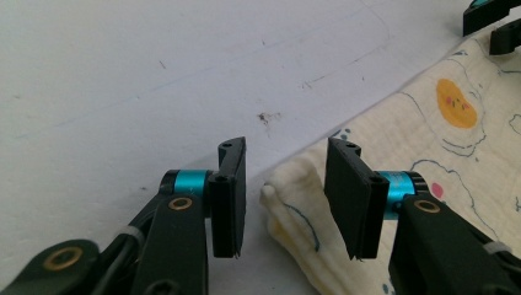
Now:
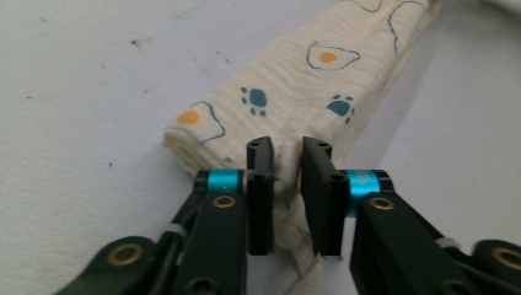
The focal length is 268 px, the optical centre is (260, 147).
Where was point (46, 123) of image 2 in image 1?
hidden
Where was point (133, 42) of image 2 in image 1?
[260, 116]
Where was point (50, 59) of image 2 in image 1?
[168, 128]
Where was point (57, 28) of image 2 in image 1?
[177, 80]
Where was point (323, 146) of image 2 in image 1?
on the gripper
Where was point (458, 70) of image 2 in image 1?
out of view
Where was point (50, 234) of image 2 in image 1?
out of view
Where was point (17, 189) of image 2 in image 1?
out of view
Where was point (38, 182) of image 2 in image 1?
out of view
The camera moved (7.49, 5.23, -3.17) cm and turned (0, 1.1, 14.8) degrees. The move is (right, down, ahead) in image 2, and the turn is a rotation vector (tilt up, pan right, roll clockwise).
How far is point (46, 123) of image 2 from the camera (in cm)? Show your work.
Same point in image 1: hidden, so can't triangulate
Estimated depth ≈ 12.8 cm
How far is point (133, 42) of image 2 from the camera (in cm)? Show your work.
Same point in image 1: (260, 116)
Lens distortion: small
Without the rotation = (260, 116) rotated by (0, -1.1, -14.8) degrees = (247, 118)
Disparity in x = 247 − 133 = 114 px
Pixels from centre = 247 − 260 = -13 px
Depth = (focal length × move right − pixels from centre × move ahead) / disparity = (268 × 7.49 − (-13) × (-3.17)) / 114 = (2007.32 − 41.21) / 114 = 1966.11 / 114 = 17.2 cm
